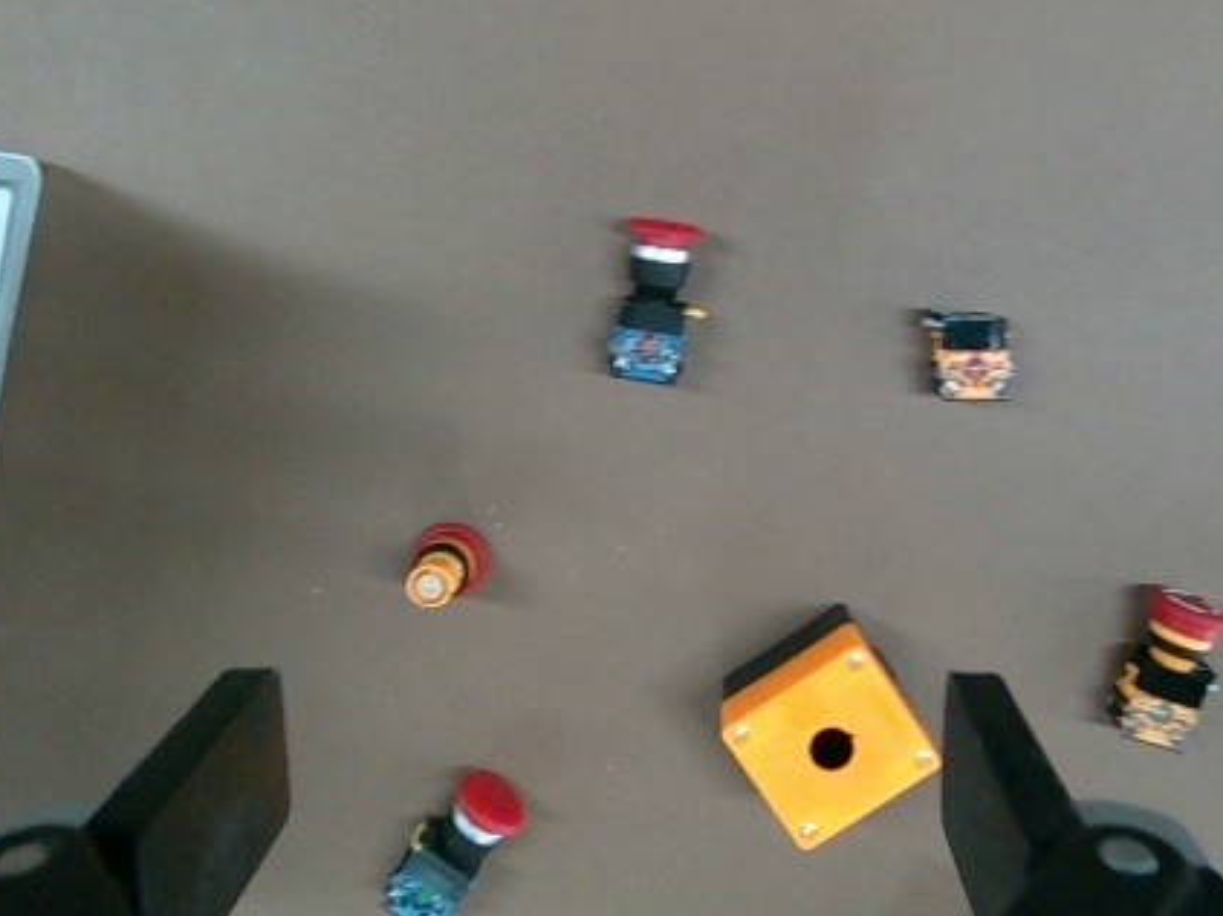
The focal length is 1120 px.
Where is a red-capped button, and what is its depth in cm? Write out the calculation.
Position in the image: (490, 804)
Endpoints: (459, 787), (524, 819)
Size in the image = √((524 − 459)² + (819 − 787)²) = 72 px
True size ≈ 3.7 cm
Depth = focal length × true size ÷ size in the image = 1120 × 3.7 ÷ 72 = 57.6 cm
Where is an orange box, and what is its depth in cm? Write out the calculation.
Position in the image: (819, 720)
Endpoints: (769, 648), (874, 807)
Size in the image = √((874 − 769)² + (807 − 648)²) = 191 px
True size ≈ 8.9 cm
Depth = focal length × true size ÷ size in the image = 1120 × 8.9 ÷ 191 = 52.2 cm
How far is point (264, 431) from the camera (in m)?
0.57
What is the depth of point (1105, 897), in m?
0.10
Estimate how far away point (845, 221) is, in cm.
56.5
